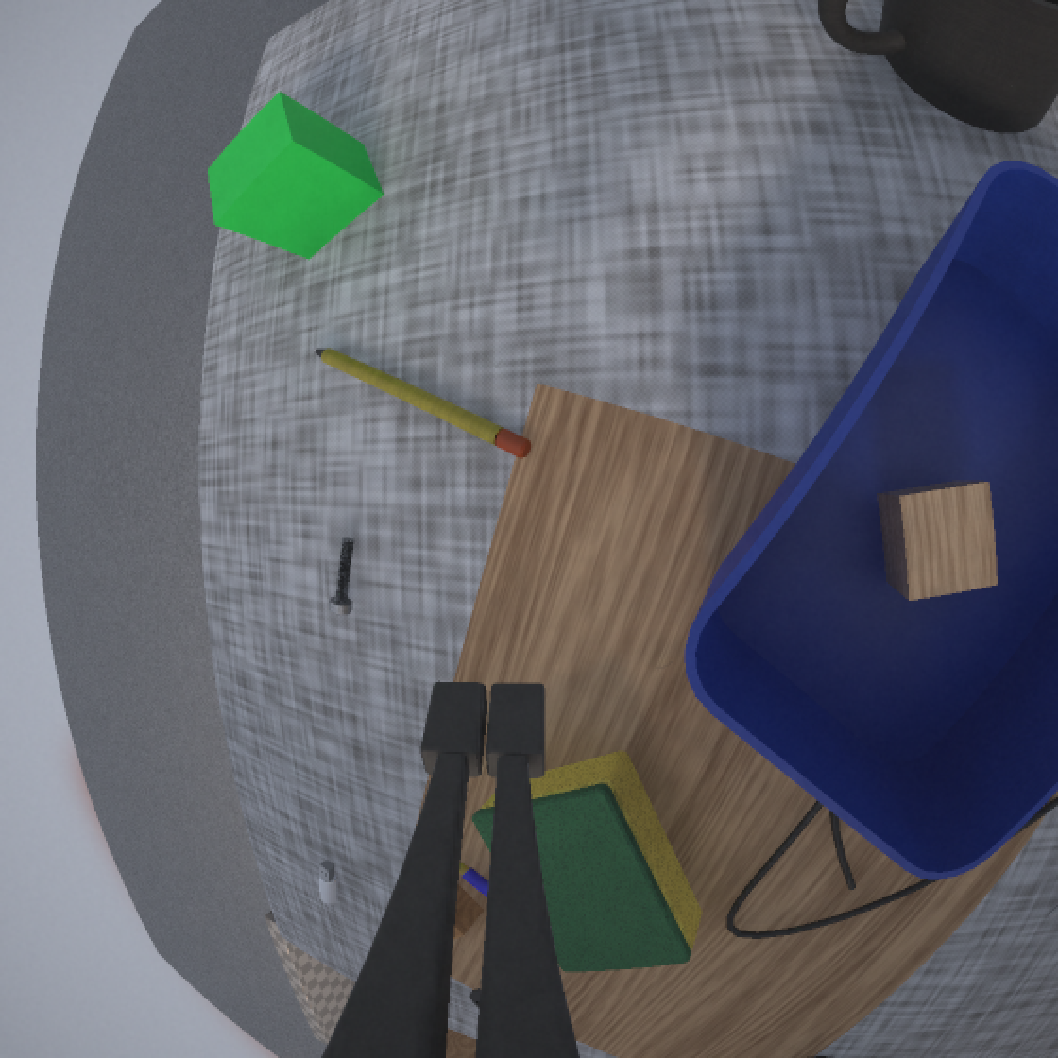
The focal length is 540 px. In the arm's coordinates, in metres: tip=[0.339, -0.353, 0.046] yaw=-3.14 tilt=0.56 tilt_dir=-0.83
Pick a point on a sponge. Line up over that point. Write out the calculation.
Sponge: at (607, 870)
Where the gripper would land: (615, 598)
Error right in the image ≈ 0.011 m
Error up in the image ≈ -0.098 m
Image right, in the arm's axes = (cos(yaw), sin(yaw)) = (cos(-3.14), sin(-3.14)) = (-1.000, -0.002)
Image up, in the arm's axes = (-sin(yaw), cos(yaw)) = (0.002, -1.000)
Move = error right × image right + error up × image up = 0.011 × (-1.000, -0.002) + (-0.098) × (0.002, -1.000) = (-0.011, 0.098) m
Goal = tip + move = (0.339, -0.353) + (-0.011, 0.098) = (0.328, -0.255) m
Distance to move = √((-0.011)² + 0.098²) = 0.099 m
Lined up before the move (within 0.02 m)? 0.099 ≥ 0.02, so no
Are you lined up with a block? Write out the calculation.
Block: at (938, 539)
Where the gripper would land: (615, 598)
Error right in the image ≈ 0.105 m
Error up in the image ≈ 0.029 m
Image right, in the arm's axes = (cos(yaw), sin(yaw)) = (cos(-3.14), sin(-3.14)) = (-1.000, -0.002)
Image up, in the arm's axes = (-sin(yaw), cos(yaw)) = (0.002, -1.000)
Move = error right × image right + error up × image up = 0.105 × (-1.000, -0.002) + 0.029 × (0.002, -1.000) = (-0.105, -0.029) m
Goal = tip + move = (0.339, -0.353) + (-0.105, -0.029) = (0.234, -0.382) m
Distance to move = √((-0.105)² + (-0.029)²) = 0.109 m
Lined up (within 0.02 m)? 0.109 ≥ 0.02, so no
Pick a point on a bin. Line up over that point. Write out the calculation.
Bin: at (822, 609)
Where the gripper would land: (615, 598)
Error right in the image ≈ 0.075 m
Error up in the image ≈ 0.001 m
Image right, in the arm's axes = (cos(yaw), sin(yaw)) = (cos(-3.14), sin(-3.14)) = (-1.000, -0.002)
Image up, in the arm's axes = (-sin(yaw), cos(yaw)) = (0.002, -1.000)
Move = error right × image right + error up × image up = 0.075 × (-1.000, -0.002) + 0.001 × (0.002, -1.000) = (-0.075, -0.001) m
Goal = tip + move = (0.339, -0.353) + (-0.075, -0.001) = (0.264, -0.354) m
Distance to move = √((-0.075)² + (-0.001)²) = 0.075 m
Lined up before the move (within 0.02 m)? 0.075 ≥ 0.02, so no
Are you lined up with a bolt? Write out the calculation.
Bolt: at (344, 580)
Where the gripper would land: (615, 598)
Error right in the image ≈ -0.125 m
Error up in the image ≈ -0.003 m
Image right, in the arm's axes = (cos(yaw), sin(yaw)) = (cos(-3.14), sin(-3.14)) = (-1.000, -0.002)
Image up, in the arm's axes = (-sin(yaw), cos(yaw)) = (0.002, -1.000)
Move = error right × image right + error up × image up = -0.125 × (-1.000, -0.002) + (-0.003) × (0.002, -1.000) = (0.125, 0.003) m
Goal = tip + move = (0.339, -0.353) + (0.125, 0.003) = (0.464, -0.350) m
Distance to move = √(0.125² + 0.003²) = 0.125 m
Lined up (within 0.02 m)? 0.125 ≥ 0.02, so no
